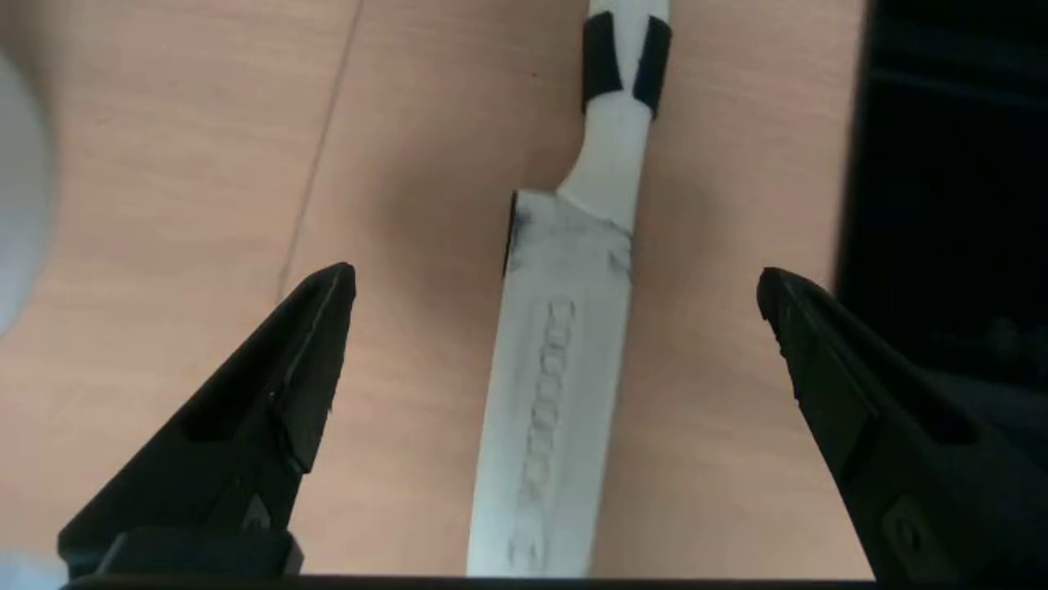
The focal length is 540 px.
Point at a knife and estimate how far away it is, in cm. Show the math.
Location: (557, 377)
Edge pixels: (504, 277), (630, 297)
Apparent span = √((630 - 504)² + (297 - 277)²) = 128 px
Physical span ≈ 4.4 cm
Distance = focal length × physical span / apparent span = 540 × 4.4 / 128 = 18.6 cm
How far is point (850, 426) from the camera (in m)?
0.092
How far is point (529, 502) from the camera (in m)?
0.176
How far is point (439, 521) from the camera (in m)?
0.186
